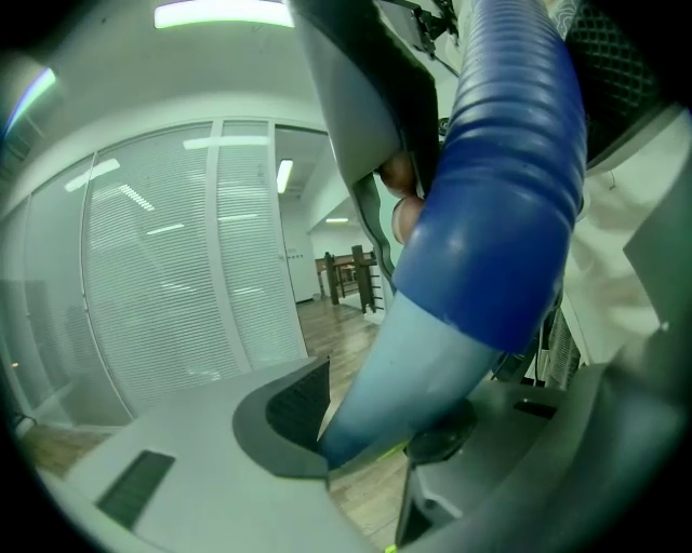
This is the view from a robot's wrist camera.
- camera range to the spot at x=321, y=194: 382 centimeters.
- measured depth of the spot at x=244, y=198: 103 centimeters.
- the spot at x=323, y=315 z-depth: 368 centimeters.
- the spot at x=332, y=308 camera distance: 414 centimeters.
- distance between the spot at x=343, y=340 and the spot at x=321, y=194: 343 centimeters.
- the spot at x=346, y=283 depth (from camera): 496 centimeters.
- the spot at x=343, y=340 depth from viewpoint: 232 centimeters.
